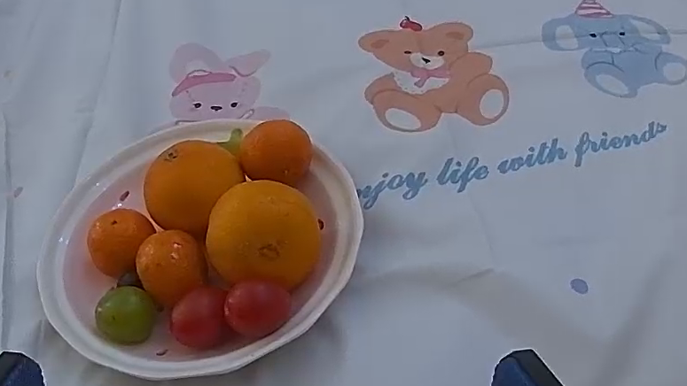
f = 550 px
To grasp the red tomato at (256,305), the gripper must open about 3.3 cm.
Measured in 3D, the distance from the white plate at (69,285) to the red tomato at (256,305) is 12.8 cm.
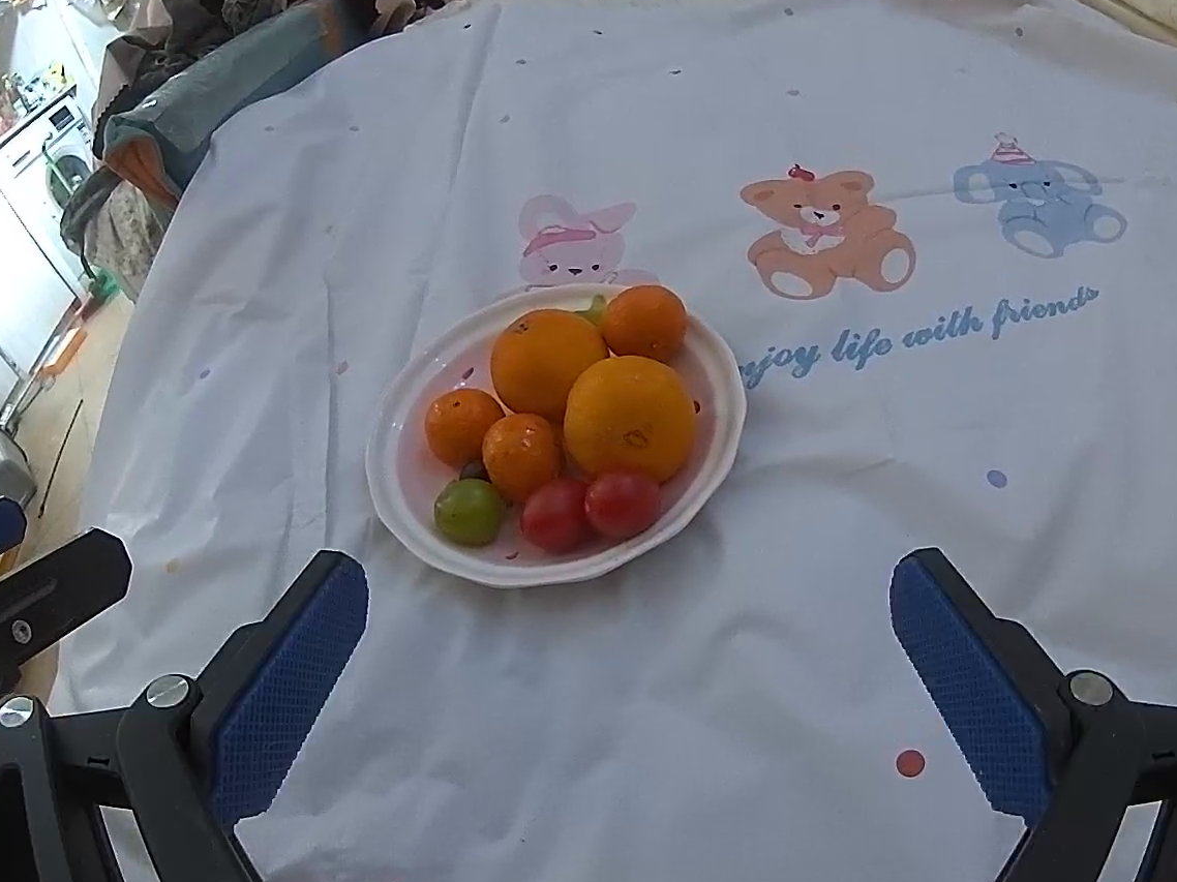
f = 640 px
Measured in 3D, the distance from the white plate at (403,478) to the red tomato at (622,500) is 12.7 cm.
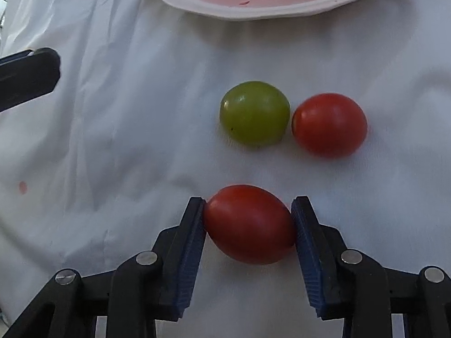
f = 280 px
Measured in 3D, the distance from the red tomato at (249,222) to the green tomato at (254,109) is 5.0 cm.
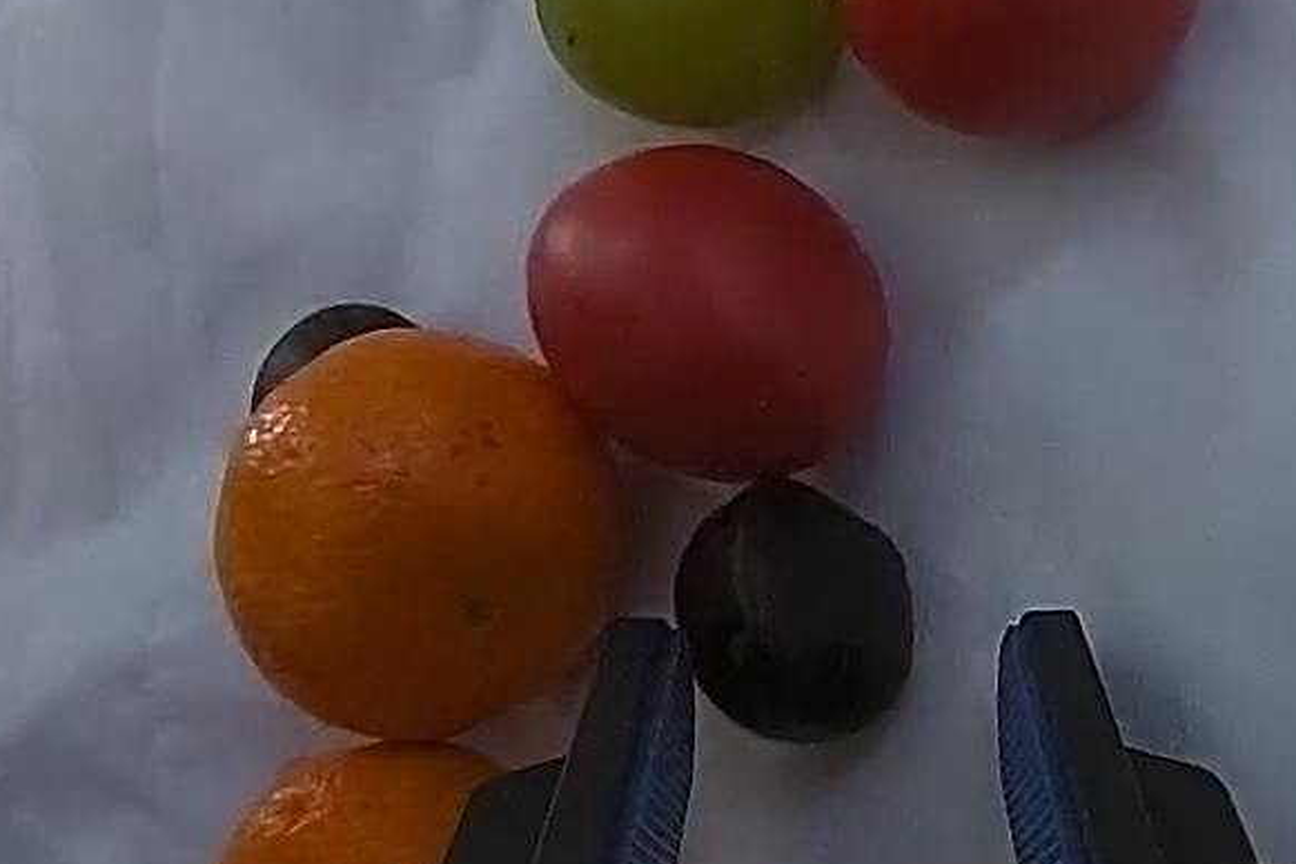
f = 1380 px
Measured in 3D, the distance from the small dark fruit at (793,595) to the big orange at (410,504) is 3.8 cm.
